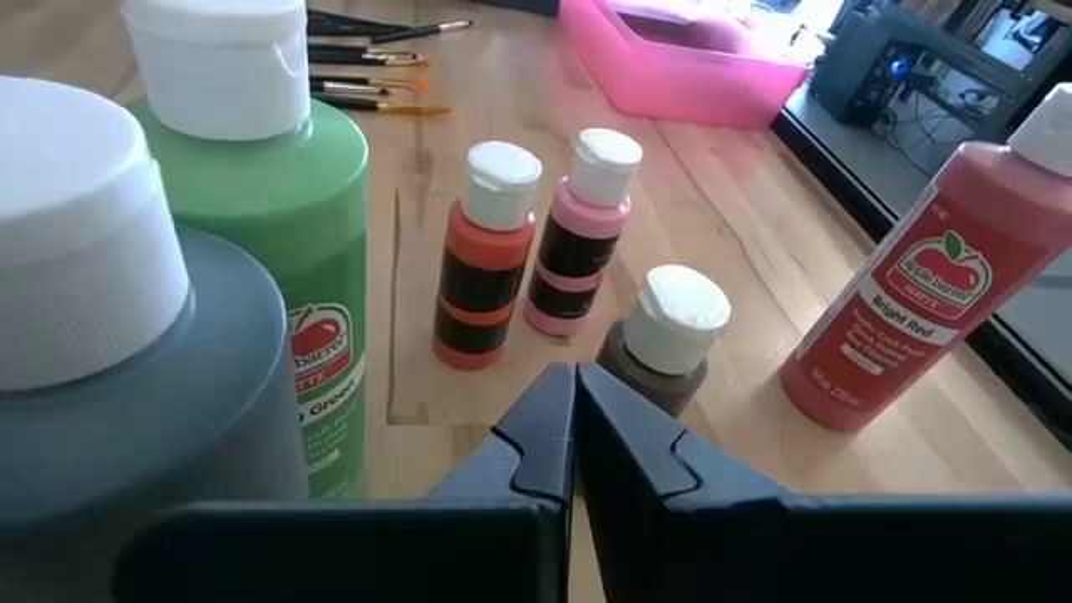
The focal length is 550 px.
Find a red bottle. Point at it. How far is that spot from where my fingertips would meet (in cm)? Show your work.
Where the fingertips would meet: at (585, 389), depth ≈ 10.9 cm
Red bottle: at (913, 285), depth ≈ 21.5 cm
Forward = object depth - fingertip depth = 21.5 - 10.9 = 10.6 cm
Right of the fingertips ≈ 14.2 cm
Down from the fingertips ≈ -2.3 cm
Distance = √(forward² + right² + down²) = √(10.6² + 14.2² + (-2.3)²) = 17.9 cm
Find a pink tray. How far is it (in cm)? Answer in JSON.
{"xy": [679, 69], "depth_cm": 45.8}
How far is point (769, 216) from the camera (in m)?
0.412
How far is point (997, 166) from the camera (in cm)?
19.1
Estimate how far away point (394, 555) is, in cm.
3.5
